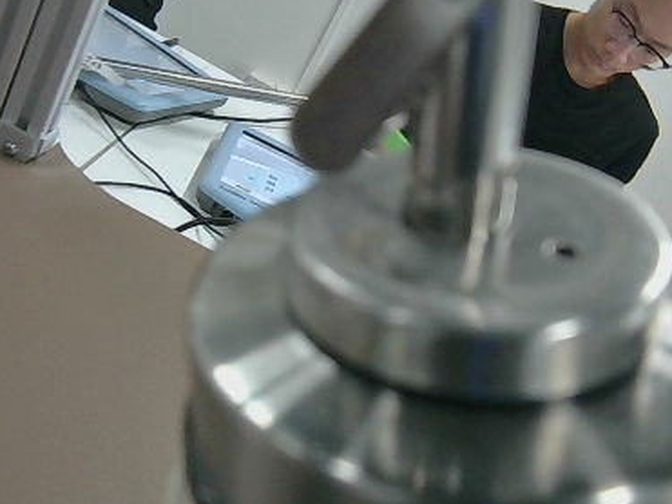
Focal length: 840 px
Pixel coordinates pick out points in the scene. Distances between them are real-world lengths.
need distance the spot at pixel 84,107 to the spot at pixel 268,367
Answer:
Around 85.6 cm
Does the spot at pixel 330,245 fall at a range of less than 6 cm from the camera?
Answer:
Nope
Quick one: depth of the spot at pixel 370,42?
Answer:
Around 13.7 cm
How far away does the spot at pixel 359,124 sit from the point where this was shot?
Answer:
Around 14.2 cm
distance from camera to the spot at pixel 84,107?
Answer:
Around 93.6 cm
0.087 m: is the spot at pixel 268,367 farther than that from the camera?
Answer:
Yep
